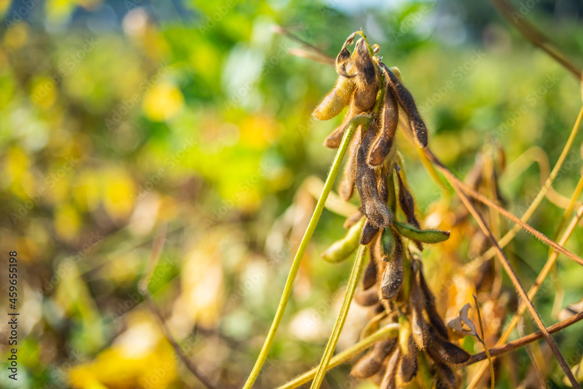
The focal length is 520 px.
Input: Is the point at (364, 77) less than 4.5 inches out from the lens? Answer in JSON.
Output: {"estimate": false}
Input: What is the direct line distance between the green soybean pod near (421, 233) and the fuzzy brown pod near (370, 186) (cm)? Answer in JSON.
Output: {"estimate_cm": 3.4}
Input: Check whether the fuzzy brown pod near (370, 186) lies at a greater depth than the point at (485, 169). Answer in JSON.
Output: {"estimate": false}
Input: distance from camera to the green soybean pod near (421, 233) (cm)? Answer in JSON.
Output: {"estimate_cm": 25.3}
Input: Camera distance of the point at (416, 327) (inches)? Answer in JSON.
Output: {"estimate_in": 10.5}
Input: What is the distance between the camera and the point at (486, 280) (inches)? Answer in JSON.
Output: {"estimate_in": 13.5}
